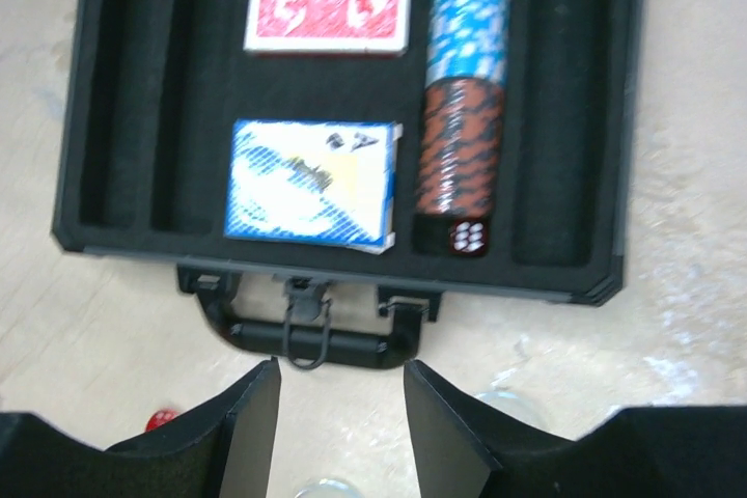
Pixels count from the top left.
Would the gripper still be short of the handle at pixel x=326, y=344 after advancing 10cm in the direction it points?
=> No
In this wrist-cam shot, is the handle at pixel x=326, y=344 on the left or the right side of the fingers? Reply in plain English.
=> Left, that's it.
